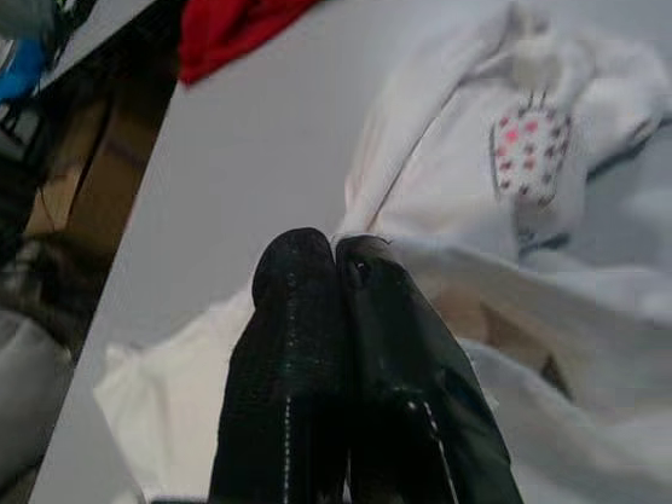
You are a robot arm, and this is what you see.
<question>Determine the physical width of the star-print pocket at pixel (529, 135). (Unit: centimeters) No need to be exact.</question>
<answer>3</answer>
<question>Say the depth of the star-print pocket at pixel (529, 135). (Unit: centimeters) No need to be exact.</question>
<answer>23</answer>
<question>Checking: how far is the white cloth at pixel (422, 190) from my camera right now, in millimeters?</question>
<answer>243</answer>
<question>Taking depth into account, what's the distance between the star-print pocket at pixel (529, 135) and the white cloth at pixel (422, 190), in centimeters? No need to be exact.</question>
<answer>6</answer>
